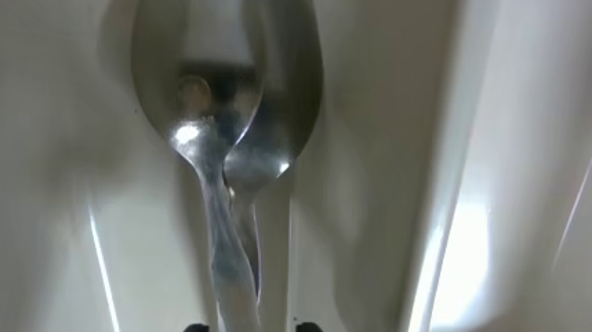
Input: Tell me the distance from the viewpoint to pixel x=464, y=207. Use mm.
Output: 130
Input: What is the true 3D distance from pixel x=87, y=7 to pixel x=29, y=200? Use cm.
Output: 4.8
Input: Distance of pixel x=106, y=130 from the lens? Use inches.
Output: 4.0
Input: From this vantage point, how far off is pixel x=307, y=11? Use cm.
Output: 9.5
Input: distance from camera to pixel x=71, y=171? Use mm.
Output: 103
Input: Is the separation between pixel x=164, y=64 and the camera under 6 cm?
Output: No.
